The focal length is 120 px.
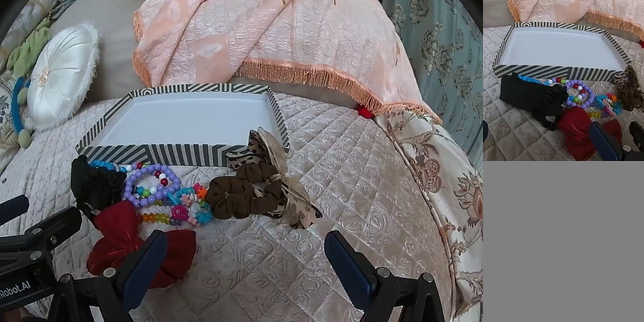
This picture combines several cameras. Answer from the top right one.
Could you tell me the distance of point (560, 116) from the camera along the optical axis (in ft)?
0.57

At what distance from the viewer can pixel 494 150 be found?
12.9cm

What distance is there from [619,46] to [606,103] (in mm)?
218

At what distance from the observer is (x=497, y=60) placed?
0.22 m

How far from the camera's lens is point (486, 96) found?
193 mm

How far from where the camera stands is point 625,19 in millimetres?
436

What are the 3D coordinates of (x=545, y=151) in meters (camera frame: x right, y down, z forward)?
(-0.022, 0.099, 0.146)

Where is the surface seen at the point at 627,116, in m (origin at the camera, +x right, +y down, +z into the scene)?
(0.133, 0.067, 0.214)

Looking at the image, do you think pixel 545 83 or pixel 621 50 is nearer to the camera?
pixel 545 83

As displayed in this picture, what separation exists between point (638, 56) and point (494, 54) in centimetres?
49.9

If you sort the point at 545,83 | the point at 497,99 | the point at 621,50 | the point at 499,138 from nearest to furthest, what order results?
the point at 499,138 < the point at 497,99 < the point at 545,83 < the point at 621,50

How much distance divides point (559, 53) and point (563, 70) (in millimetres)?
98

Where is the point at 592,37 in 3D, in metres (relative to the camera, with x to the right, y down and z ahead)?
(0.109, -0.154, 0.416)

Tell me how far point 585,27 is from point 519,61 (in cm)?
27.1

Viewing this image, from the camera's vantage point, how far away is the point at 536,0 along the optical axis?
380mm

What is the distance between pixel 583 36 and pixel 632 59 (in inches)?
7.63

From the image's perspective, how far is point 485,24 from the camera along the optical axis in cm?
44.4

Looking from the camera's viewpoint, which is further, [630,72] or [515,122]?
[630,72]

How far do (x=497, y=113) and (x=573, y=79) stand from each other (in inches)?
6.37

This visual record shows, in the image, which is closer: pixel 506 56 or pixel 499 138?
pixel 499 138

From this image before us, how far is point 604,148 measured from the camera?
82 millimetres

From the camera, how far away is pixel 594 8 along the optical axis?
413 mm

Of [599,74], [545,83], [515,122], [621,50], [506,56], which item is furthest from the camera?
[621,50]
